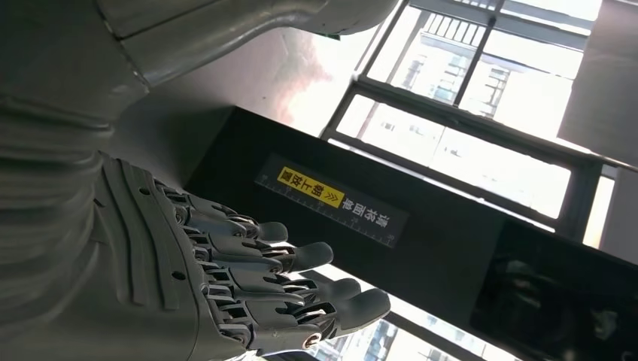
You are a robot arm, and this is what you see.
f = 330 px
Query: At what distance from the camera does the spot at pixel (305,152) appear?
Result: 43.8 centimetres.
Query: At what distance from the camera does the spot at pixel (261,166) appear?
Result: 43.7 centimetres.
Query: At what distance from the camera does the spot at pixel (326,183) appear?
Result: 42.5 centimetres.
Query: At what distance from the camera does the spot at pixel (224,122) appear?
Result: 45.8 centimetres.
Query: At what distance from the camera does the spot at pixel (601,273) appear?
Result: 37.1 centimetres.
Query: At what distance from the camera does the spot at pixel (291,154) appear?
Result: 43.8 centimetres.
